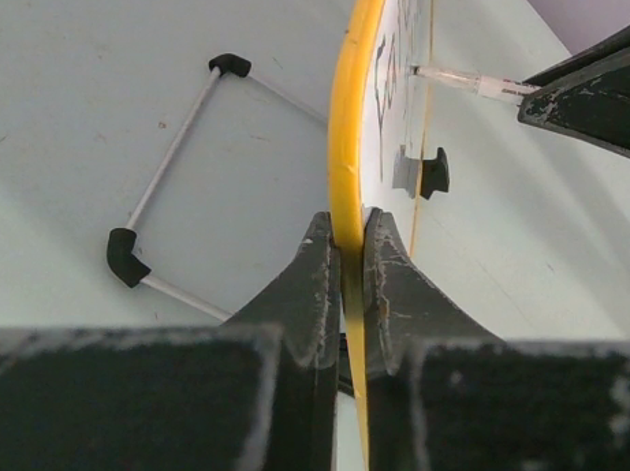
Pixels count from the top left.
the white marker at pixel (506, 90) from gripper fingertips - 151 millimetres.
